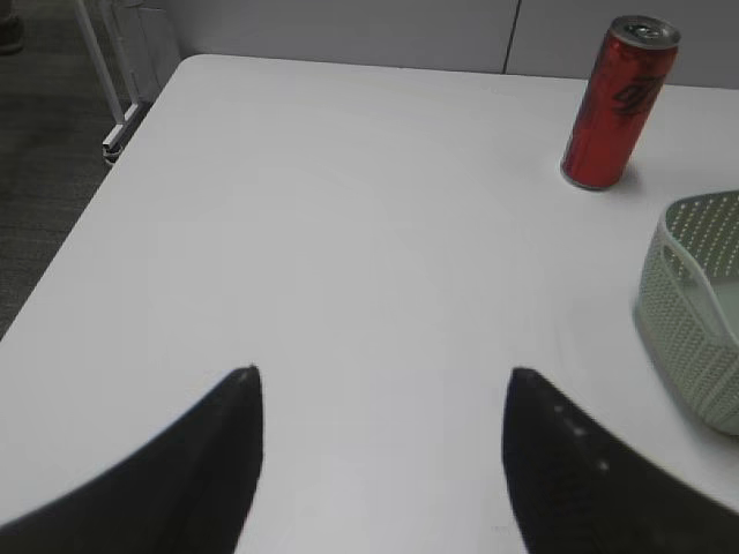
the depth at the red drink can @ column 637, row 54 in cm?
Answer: About 43.7 centimetres
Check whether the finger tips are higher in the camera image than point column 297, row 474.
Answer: Yes
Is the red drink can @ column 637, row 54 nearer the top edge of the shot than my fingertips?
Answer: Yes
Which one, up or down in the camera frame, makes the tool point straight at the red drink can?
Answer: Up
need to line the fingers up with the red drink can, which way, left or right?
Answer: Right
